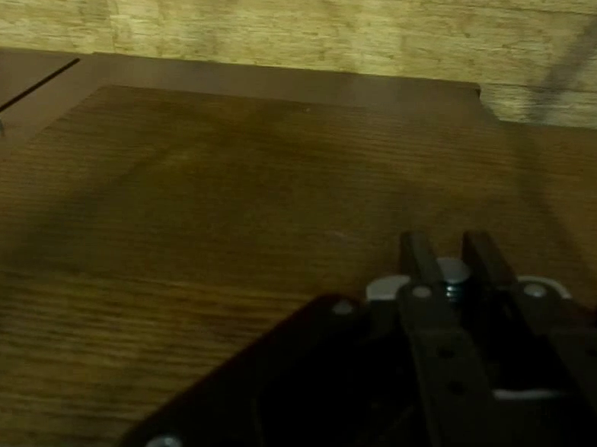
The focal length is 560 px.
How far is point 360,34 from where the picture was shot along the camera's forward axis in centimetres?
104.4

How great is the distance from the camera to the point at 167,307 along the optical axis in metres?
0.18

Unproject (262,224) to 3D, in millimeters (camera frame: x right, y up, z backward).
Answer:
(-13, 0, -212)

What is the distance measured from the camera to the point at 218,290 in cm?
18.2

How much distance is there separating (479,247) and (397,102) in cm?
84.0

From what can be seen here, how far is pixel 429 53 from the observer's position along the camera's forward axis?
1.05 meters

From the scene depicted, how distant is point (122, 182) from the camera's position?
0.24 meters

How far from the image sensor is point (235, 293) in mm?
181

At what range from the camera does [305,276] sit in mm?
187

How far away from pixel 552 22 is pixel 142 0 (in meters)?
0.76

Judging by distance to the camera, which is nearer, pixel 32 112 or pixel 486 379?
pixel 486 379

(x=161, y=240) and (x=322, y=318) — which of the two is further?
(x=161, y=240)

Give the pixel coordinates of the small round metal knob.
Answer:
(454, 270)

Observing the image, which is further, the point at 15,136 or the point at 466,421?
the point at 15,136

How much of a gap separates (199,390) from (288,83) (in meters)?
0.96

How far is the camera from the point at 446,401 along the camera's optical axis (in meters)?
0.08

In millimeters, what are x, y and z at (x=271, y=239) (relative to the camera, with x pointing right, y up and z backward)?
(-10, -6, -204)

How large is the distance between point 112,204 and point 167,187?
2.3 centimetres
